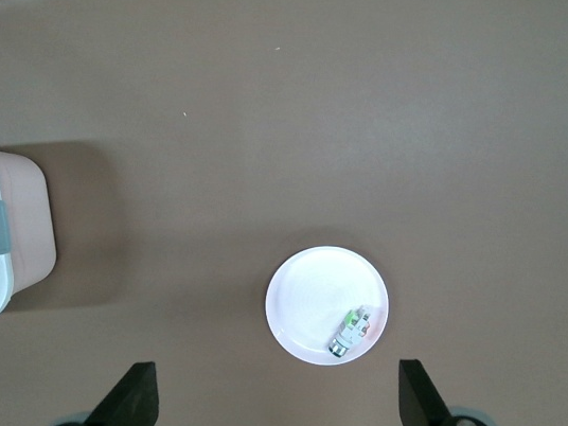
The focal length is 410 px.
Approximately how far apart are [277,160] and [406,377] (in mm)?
500

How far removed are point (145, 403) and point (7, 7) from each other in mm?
706

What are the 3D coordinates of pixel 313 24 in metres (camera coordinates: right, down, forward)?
(0.042, -0.271, 0.590)

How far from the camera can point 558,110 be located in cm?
57.1

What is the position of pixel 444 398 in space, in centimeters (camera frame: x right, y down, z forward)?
(25.3, 29.4, 62.7)

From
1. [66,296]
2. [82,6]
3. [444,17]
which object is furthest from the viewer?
[66,296]

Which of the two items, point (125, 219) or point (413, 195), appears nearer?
point (413, 195)

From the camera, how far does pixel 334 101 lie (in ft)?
1.962

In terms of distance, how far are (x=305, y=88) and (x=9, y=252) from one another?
1.439ft

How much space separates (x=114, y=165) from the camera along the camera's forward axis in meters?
0.635

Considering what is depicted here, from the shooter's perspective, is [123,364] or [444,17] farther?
[123,364]

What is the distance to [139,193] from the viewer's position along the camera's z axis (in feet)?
2.087

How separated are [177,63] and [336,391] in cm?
55.8

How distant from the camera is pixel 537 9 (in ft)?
1.841

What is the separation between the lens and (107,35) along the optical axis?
0.617 metres

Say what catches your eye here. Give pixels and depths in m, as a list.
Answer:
- pink plate [303,302]: 0.626 m
- component [352,331]: 0.599 m

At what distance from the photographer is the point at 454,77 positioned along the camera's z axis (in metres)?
0.580

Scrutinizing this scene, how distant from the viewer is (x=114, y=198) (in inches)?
25.20
